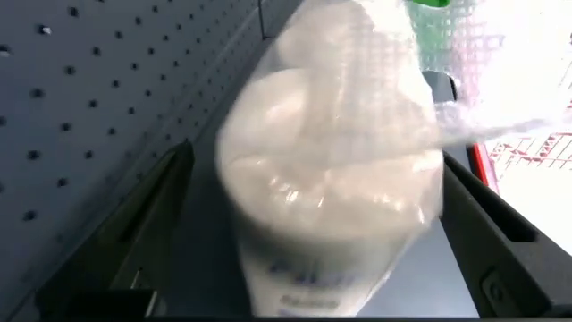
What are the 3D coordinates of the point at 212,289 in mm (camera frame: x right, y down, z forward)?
(-52, 90, 214)

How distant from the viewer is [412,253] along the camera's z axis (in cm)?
21.4

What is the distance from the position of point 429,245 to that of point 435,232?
1.4 centimetres

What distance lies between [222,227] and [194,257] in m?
0.033

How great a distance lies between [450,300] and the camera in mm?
190

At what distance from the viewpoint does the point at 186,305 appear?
8.15 inches

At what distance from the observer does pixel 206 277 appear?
219mm

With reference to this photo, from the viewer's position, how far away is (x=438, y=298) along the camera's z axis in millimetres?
192

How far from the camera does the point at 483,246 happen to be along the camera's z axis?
3.30 inches

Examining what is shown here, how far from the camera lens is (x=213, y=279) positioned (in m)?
0.219

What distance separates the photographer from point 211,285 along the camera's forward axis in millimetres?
216

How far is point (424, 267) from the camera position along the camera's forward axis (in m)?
0.206

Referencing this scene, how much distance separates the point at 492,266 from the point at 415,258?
142 millimetres

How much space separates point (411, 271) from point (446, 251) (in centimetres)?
3.2

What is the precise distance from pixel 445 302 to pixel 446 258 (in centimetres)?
3.1

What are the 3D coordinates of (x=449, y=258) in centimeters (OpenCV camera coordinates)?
(11.8, 6.6, 20.9)

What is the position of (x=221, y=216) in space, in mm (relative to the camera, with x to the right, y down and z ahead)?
(-55, 44, 258)
